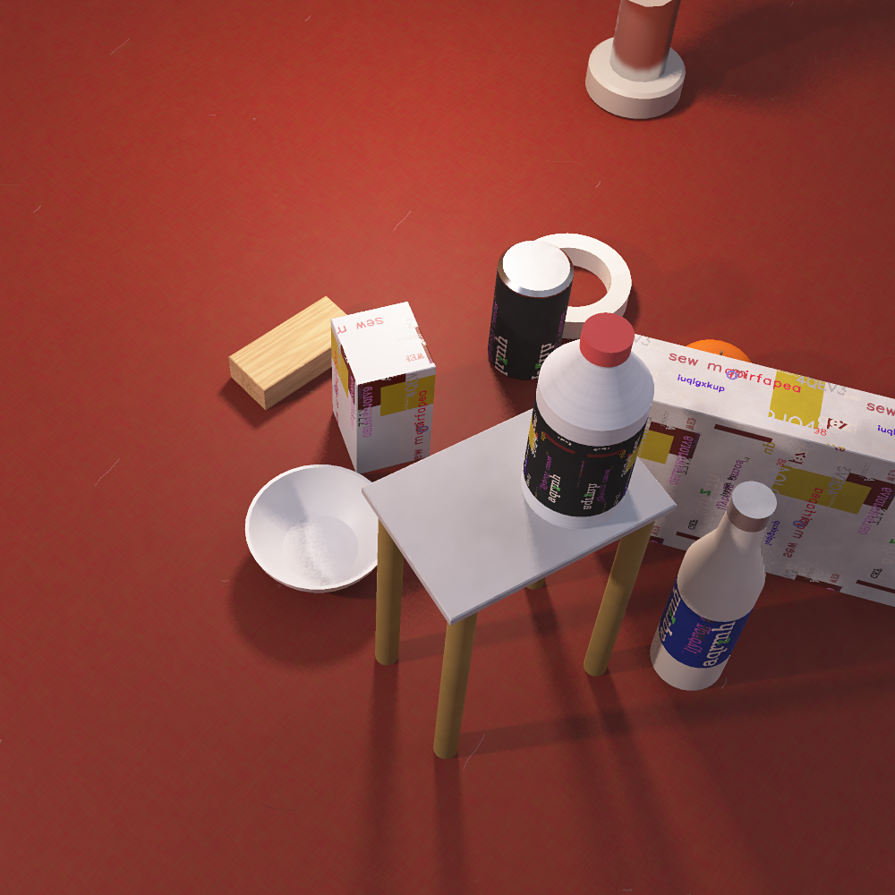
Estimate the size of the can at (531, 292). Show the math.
Physical size ≈ 13.2 cm
Opposite edges: (520, 379), (539, 240)
Size in the image = sqrt((539 - 520)^2 + (379 - 240)^2) = 140 px
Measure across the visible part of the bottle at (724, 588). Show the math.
Physical size ≈ 5.8 cm
Opposite edges: (680, 567), (756, 603)
Size in the image = sqrt((756 - 680)^2 + (603 - 567)^2) = 84 px
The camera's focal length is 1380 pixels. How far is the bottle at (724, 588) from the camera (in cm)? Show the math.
Depth = focal length * physical size / size in the image = 1380 * 5.8 / 84 = 95.3 cm
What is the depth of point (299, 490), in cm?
115.6
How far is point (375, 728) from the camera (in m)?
1.059
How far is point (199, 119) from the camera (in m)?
1.443
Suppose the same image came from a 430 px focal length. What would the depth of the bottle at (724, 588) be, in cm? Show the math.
Depth = focal length * physical size / size in the image = 430 * 5.8 / 84 = 29.7 cm
